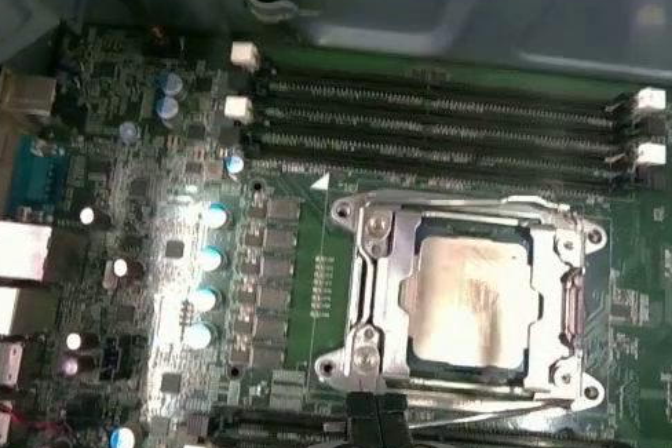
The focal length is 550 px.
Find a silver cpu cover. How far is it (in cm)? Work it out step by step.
Pixel: (478, 297)
Edges: (351, 297), (583, 308)
Size in pixels = √((583 − 351)² + (308 − 297)²) = 232 px
Actual size ≈ 8.2 cm
Depth = focal length × actual size / size in pixels = 550 × 8.2 / 232 = 19.4 cm
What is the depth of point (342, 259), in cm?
19.7
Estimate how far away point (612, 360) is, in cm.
19.6
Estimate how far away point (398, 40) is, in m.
0.208
